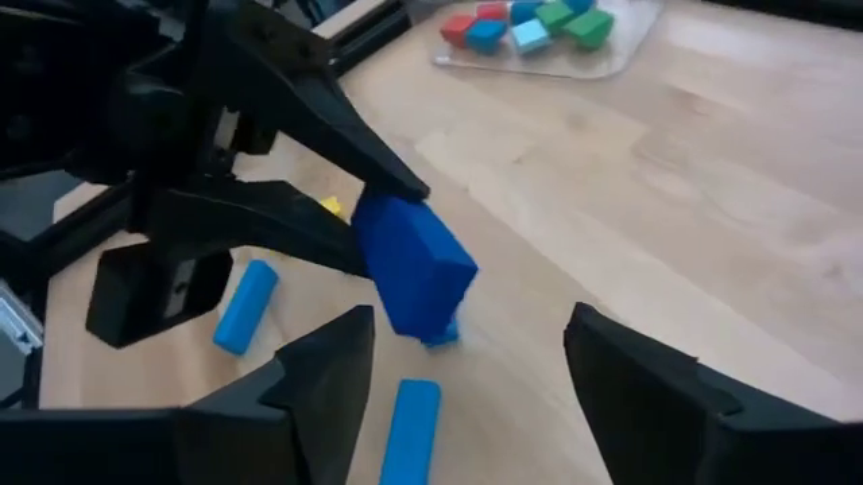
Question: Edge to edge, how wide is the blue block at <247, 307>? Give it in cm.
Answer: 2.8cm

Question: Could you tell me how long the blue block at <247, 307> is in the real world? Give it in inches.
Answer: 3.0in

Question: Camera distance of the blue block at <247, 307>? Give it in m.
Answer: 0.354m

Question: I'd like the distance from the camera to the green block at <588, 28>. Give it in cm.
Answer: 41.2cm

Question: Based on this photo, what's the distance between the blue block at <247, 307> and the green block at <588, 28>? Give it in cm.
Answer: 39.9cm

